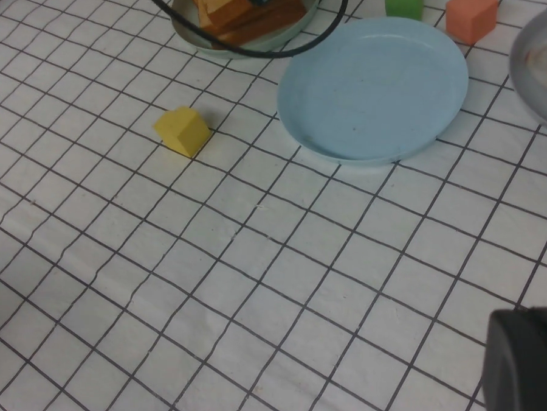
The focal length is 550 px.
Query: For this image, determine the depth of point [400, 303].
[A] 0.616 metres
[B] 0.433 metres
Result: [B]
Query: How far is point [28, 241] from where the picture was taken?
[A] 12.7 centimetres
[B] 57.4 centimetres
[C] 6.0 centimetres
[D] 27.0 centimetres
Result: [B]
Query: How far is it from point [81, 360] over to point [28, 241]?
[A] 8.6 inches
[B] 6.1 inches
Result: [B]
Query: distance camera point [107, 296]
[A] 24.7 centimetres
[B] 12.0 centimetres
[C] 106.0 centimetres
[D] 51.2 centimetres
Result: [D]
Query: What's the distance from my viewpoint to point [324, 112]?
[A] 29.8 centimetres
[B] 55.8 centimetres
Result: [B]
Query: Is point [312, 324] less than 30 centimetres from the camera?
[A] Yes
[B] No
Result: [B]
